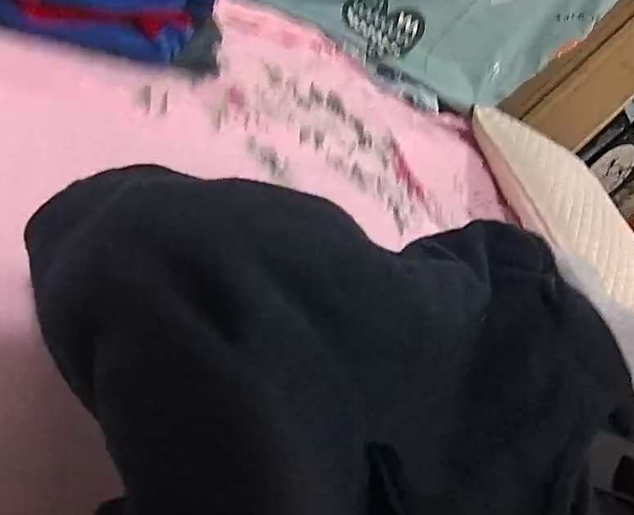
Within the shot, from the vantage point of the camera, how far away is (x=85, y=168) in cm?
25.3

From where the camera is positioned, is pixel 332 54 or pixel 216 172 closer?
pixel 216 172

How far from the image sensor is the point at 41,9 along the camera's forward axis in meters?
0.270

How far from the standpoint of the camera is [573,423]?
12.8 cm

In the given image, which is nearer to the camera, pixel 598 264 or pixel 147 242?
pixel 147 242

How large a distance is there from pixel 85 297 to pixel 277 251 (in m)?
0.040

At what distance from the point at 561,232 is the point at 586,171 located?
275 millimetres

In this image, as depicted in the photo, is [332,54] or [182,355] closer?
[182,355]

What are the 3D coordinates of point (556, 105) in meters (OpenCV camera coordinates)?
(0.523, -0.347, 0.977)

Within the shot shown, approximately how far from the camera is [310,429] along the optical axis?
0.091 m

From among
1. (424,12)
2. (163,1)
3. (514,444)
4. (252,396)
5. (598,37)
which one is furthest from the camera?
(598,37)

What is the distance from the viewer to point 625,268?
672 millimetres

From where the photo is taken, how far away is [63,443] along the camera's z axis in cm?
16.0

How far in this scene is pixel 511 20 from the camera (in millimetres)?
743

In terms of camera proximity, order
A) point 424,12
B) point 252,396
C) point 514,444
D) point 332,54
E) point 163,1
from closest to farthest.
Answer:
point 252,396 < point 514,444 < point 163,1 < point 332,54 < point 424,12

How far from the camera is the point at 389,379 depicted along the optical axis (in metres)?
0.117

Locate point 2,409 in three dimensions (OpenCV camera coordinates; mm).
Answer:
(-116, 53, 152)

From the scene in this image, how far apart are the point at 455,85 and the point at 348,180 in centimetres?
46.9

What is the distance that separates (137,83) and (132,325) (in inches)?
11.48

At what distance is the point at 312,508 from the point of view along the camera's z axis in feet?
0.269

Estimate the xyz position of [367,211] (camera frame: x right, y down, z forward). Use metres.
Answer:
(0.045, -0.041, 0.441)

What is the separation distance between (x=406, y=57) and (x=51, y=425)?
72.1cm

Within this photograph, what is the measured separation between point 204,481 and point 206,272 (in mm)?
39
